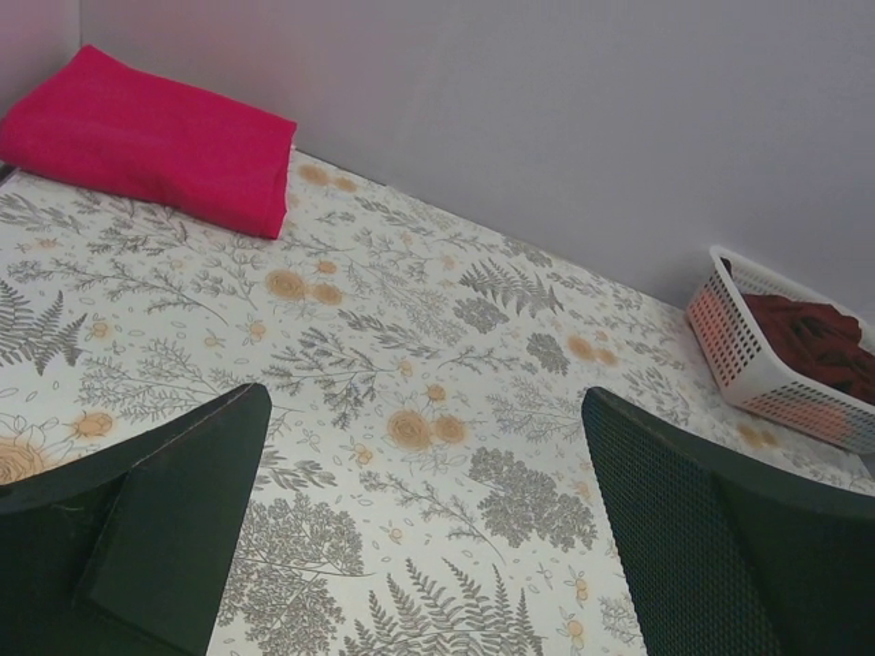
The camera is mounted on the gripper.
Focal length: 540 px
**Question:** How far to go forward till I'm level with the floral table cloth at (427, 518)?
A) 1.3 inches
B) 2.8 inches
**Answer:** B) 2.8 inches

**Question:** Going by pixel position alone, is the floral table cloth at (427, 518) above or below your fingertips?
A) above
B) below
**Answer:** B) below

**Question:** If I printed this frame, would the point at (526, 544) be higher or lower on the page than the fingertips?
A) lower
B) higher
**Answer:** A) lower

